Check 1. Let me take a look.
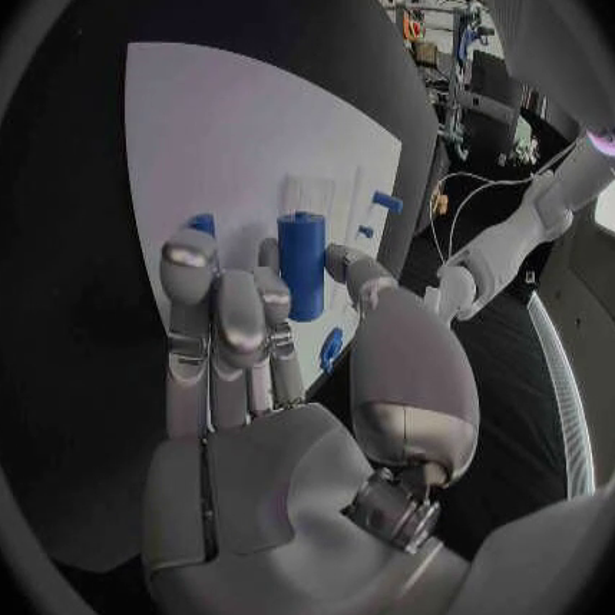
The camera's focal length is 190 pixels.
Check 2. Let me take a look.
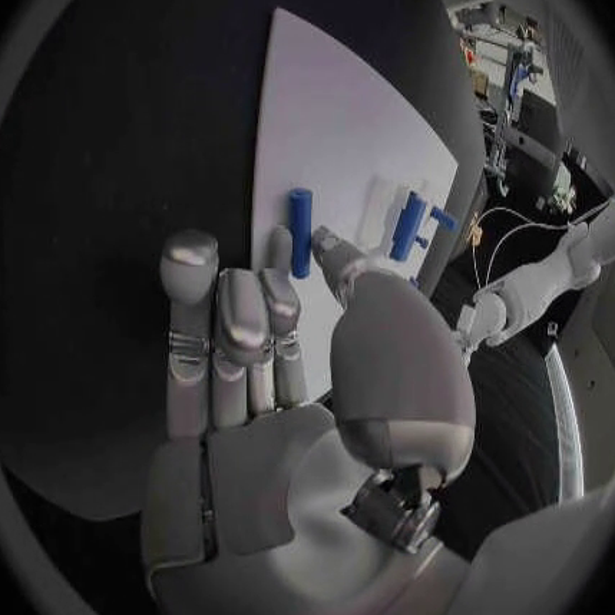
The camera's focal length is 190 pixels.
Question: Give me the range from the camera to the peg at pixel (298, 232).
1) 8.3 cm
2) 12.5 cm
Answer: 2

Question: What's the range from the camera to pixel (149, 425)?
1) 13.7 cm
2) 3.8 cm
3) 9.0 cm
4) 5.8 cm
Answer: 1

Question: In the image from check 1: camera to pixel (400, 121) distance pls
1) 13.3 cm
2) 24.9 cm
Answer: 2

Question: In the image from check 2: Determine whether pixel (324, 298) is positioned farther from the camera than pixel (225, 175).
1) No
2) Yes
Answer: 2

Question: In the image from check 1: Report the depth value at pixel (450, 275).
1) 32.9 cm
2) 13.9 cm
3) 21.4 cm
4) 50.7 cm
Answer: 1

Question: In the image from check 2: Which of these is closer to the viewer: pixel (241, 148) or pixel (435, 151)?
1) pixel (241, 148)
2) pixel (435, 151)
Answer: 1

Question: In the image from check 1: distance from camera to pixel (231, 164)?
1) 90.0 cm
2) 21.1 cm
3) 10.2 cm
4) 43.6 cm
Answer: 3

